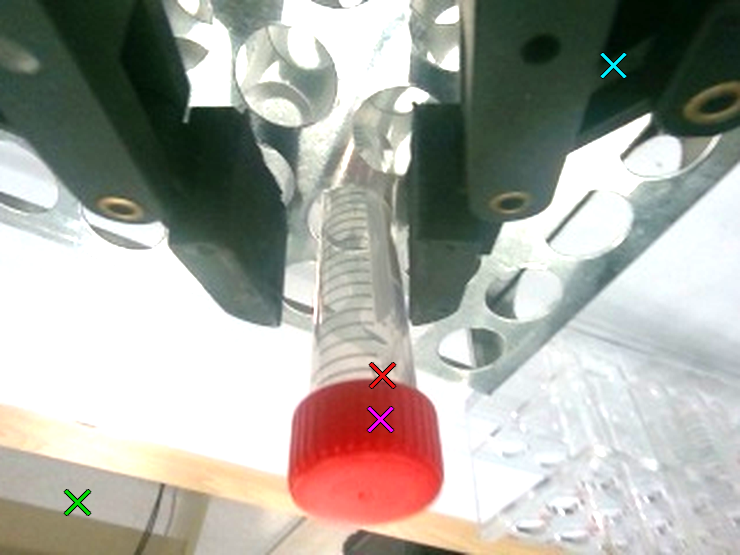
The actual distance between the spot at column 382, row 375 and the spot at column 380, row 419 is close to 6 millimetres.
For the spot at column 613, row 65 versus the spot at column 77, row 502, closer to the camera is the spot at column 613, row 65.
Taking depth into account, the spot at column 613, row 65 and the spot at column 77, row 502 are 2125 millimetres apart.
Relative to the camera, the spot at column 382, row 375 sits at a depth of 66 millimetres.
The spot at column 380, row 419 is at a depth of 63 millimetres.
